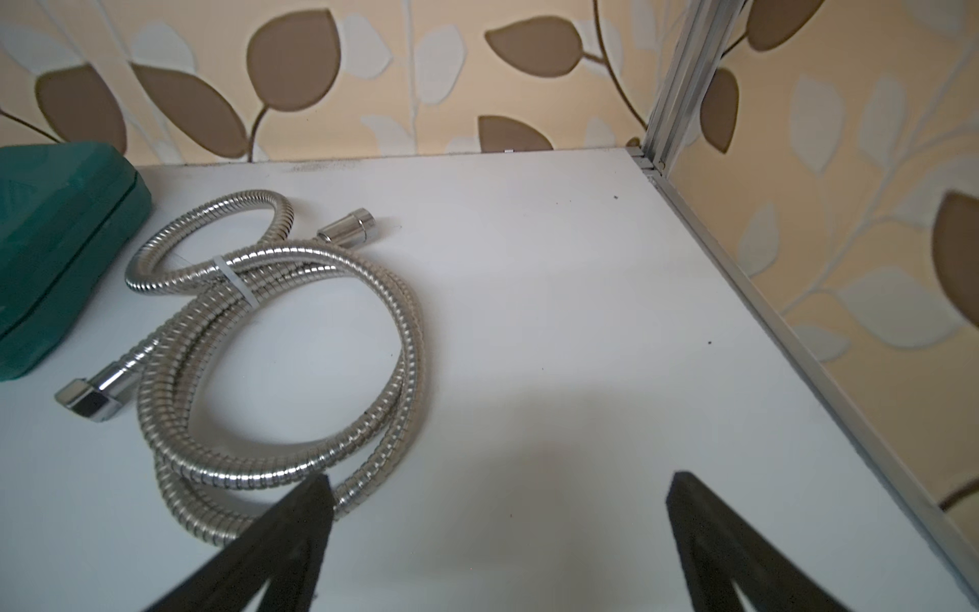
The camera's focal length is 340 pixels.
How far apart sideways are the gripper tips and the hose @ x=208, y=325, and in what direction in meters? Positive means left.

0.180

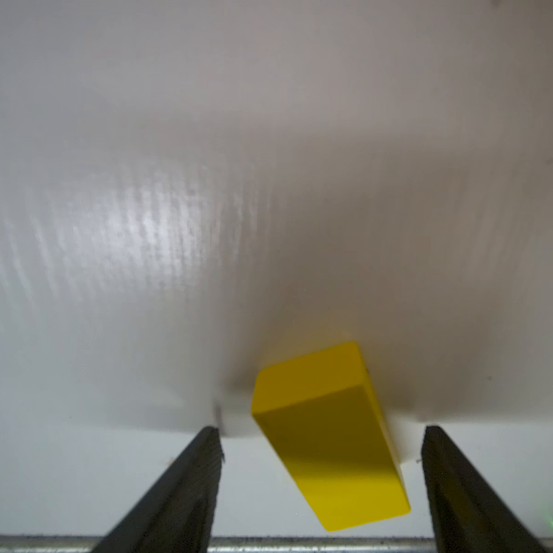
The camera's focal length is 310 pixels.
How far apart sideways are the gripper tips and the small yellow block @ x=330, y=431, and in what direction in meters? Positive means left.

-0.004

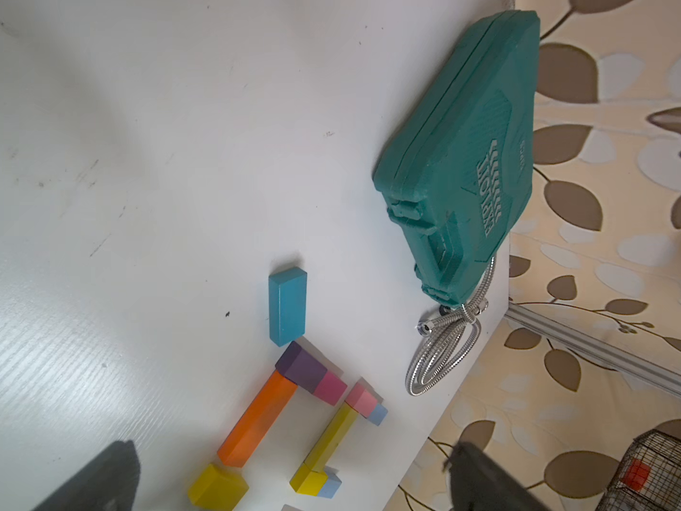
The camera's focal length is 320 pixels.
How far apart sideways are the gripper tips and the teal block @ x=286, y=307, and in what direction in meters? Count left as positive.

0.006

